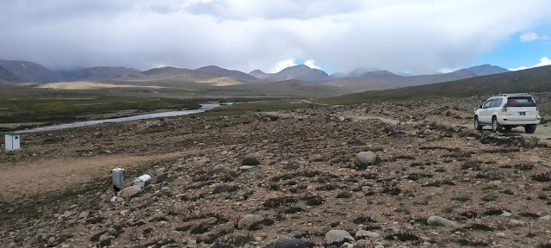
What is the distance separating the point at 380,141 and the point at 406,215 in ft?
48.6

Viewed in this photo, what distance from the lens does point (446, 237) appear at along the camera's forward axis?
8.85 m

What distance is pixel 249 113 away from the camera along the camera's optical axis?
7825 centimetres

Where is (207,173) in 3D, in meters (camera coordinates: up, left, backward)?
(-2.57, 3.51, -19.89)

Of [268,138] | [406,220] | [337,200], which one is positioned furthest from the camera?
[268,138]

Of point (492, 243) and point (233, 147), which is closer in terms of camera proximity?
point (492, 243)

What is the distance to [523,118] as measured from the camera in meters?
25.3

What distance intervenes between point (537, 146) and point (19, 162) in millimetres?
36741

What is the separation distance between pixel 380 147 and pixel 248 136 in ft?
70.0

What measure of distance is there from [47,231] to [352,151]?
49.4 feet

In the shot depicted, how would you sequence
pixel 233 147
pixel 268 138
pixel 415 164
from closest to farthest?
1. pixel 415 164
2. pixel 233 147
3. pixel 268 138

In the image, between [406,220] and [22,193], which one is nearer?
[406,220]

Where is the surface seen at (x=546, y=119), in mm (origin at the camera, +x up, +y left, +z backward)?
(421, -24100, -34094)

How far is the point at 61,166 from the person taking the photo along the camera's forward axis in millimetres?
29188

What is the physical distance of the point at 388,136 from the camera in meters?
27.5

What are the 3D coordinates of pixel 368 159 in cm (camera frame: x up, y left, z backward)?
(-167, -433, -1791)

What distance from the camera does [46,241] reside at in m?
12.9

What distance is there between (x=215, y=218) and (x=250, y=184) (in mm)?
4380

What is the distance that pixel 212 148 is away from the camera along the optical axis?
3419 cm

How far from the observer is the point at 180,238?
10.8 m

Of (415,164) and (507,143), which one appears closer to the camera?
(415,164)

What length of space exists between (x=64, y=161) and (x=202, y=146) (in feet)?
38.1

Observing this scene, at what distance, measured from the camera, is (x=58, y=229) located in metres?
14.0
